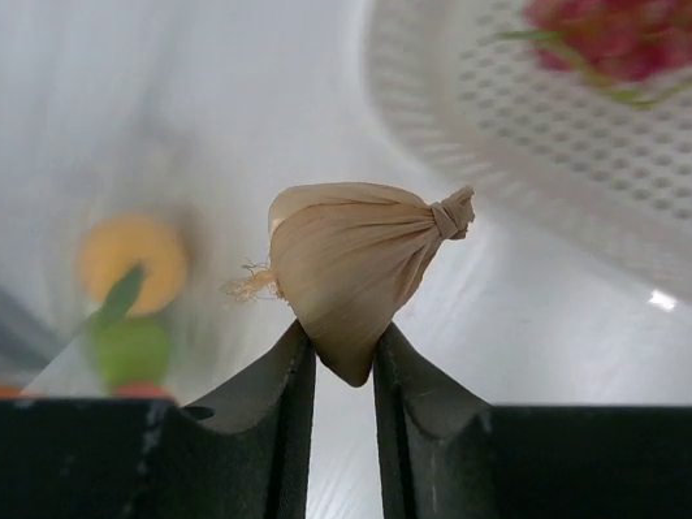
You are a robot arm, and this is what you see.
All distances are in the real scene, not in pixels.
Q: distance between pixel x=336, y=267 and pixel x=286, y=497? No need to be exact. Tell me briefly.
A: I'd say 6 cm.
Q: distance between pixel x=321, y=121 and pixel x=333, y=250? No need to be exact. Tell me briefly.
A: I'd say 24 cm.
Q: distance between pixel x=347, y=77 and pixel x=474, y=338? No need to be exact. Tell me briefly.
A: I'd say 19 cm.
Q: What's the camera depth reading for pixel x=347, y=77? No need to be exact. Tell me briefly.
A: It's roughly 34 cm from the lens.
